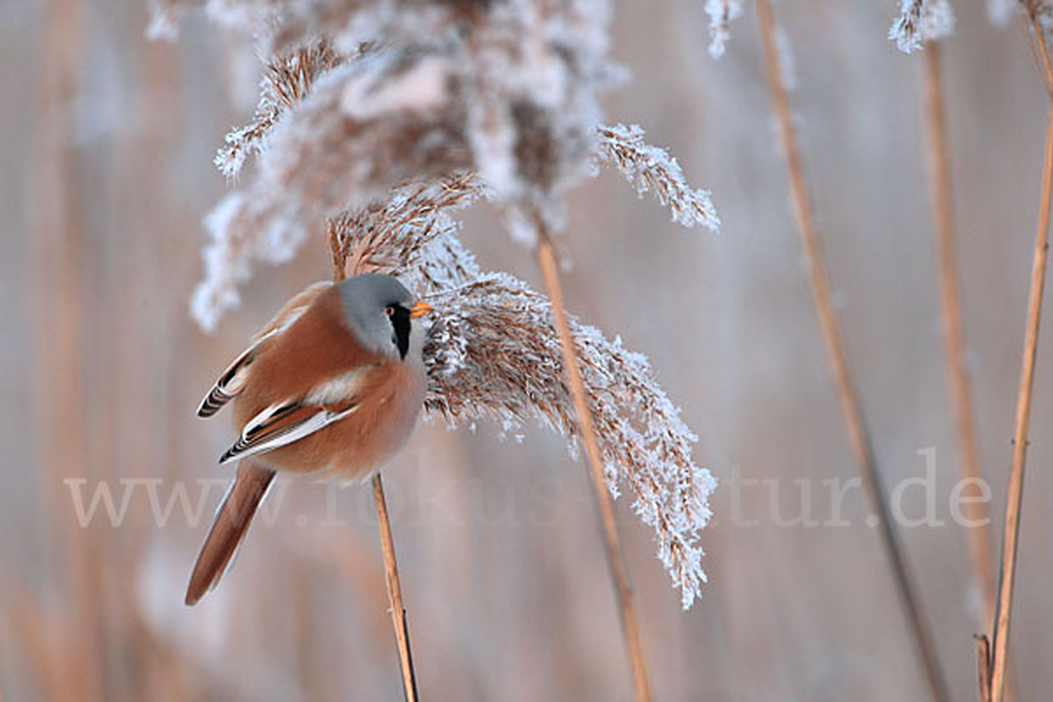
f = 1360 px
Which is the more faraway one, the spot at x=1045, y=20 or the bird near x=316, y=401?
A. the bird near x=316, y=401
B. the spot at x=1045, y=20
A
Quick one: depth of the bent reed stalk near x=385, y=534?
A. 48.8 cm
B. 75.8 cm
A
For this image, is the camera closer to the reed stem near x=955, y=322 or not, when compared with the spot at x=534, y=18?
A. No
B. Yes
A
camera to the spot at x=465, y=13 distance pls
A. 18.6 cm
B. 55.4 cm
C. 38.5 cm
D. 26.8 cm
C
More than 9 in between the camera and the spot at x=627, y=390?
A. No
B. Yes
B
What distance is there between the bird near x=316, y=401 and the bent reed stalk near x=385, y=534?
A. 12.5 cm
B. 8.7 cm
B
